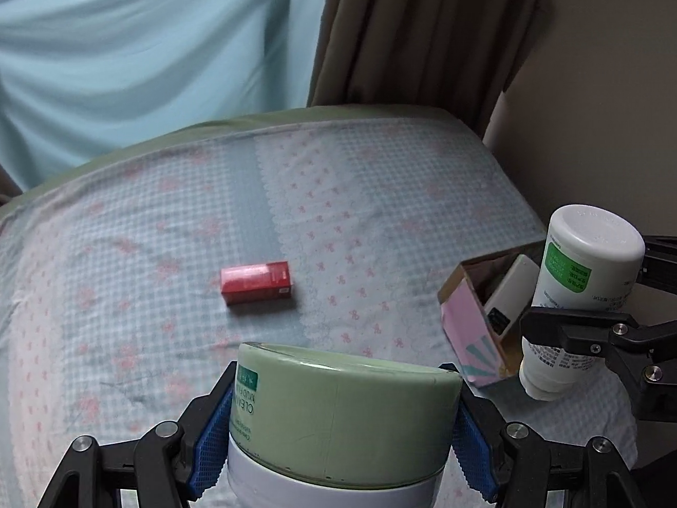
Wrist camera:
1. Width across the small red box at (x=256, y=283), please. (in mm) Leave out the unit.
54
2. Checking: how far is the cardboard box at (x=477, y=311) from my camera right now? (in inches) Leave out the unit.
15.5
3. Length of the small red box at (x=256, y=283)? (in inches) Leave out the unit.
4.0
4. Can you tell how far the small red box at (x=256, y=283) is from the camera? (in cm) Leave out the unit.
43.5
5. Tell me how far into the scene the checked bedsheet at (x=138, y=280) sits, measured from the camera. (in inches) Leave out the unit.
17.6
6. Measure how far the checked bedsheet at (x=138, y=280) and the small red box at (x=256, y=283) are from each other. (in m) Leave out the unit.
0.218
